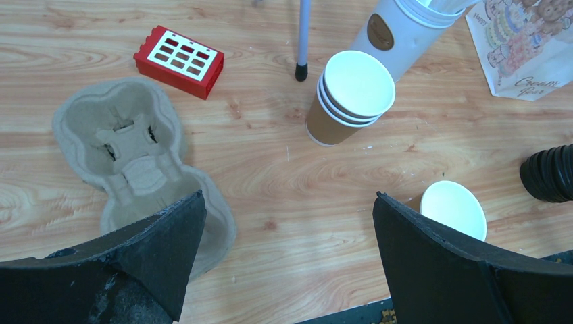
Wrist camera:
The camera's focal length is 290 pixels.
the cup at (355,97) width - 81 mm.
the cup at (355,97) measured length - 133 mm.
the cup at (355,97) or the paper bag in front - The cup.
